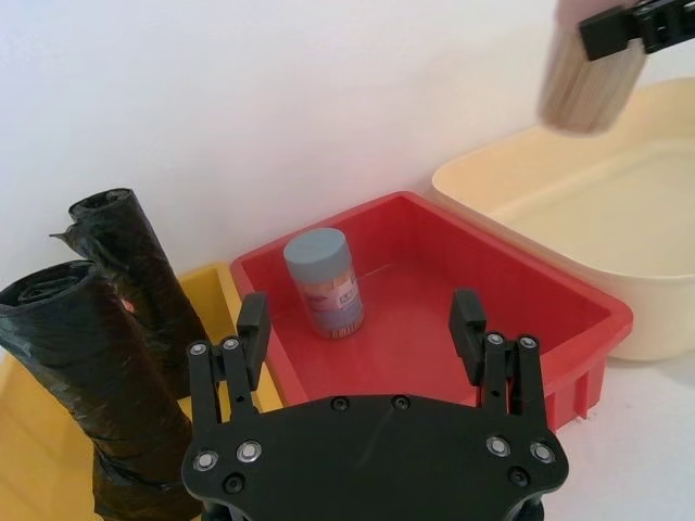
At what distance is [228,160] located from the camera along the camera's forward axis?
0.360 metres

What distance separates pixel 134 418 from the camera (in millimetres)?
217

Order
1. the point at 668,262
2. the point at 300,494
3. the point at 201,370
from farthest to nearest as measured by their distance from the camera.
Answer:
the point at 668,262 > the point at 201,370 > the point at 300,494

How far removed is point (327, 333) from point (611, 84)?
10.24 inches

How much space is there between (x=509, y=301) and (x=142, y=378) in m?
0.248

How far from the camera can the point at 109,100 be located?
30.7 centimetres

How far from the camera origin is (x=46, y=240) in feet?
1.059

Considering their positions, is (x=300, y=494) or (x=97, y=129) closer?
(x=300, y=494)

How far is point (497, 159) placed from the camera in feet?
1.446

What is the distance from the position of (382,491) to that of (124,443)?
18.3 cm

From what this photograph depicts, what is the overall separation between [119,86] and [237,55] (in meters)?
0.090

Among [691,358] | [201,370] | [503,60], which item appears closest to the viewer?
[201,370]

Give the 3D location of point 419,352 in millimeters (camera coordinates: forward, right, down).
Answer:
(335, 58, 71)

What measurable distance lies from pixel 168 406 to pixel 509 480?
0.194 m

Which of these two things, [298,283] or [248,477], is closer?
[248,477]

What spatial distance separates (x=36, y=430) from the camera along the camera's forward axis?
0.311 metres

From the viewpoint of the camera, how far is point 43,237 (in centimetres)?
32.1

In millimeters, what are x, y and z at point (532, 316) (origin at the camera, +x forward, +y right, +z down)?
(298, 131, 38)

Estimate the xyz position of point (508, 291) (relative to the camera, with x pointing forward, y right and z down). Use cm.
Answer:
(31.4, 11.9, 2.2)

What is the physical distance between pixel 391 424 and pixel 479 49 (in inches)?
16.04

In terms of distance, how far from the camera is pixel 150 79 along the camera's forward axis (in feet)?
1.025

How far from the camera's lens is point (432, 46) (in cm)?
39.1

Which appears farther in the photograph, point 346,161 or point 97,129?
point 346,161
